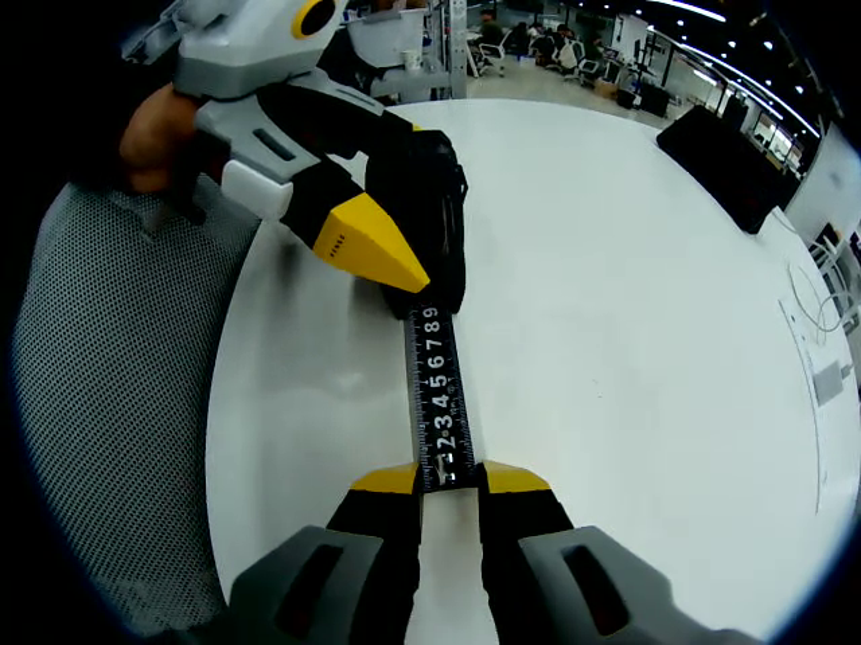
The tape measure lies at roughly 122 millimetres from the camera.
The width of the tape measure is 24 millimetres.
